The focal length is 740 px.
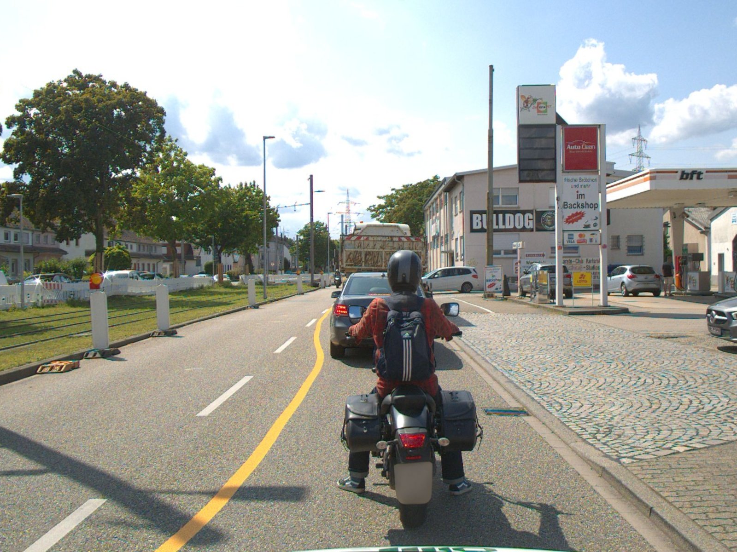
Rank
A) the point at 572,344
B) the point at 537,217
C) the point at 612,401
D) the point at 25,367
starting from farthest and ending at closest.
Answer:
the point at 537,217 > the point at 572,344 > the point at 25,367 > the point at 612,401

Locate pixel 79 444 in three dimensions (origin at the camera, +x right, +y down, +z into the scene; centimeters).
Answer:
(-261, 145, 686)

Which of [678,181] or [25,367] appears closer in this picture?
[25,367]

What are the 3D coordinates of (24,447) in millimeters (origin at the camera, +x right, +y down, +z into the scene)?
(-3071, 1462, 6784)

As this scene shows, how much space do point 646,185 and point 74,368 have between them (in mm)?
23091

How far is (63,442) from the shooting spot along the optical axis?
704 centimetres

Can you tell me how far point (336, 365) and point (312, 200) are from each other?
192 feet

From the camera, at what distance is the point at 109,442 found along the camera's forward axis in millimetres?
6871

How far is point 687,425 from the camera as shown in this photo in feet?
23.0

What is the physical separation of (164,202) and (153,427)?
49.9m

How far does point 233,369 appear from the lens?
11.8m

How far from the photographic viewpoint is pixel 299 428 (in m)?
7.47

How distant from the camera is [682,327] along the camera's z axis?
17.7 m

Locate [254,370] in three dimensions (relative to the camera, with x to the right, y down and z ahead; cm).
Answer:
(-174, 140, 1152)

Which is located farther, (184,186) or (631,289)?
(184,186)

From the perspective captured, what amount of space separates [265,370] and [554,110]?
56.6 ft

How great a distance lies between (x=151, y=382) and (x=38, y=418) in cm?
238

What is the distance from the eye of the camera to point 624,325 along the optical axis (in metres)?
18.1

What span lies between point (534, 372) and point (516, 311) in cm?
1419

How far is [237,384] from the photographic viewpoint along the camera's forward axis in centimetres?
1009

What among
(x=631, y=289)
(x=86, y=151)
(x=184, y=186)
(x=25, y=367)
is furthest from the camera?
(x=184, y=186)

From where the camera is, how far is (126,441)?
22.5ft

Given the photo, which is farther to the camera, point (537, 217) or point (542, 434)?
point (537, 217)
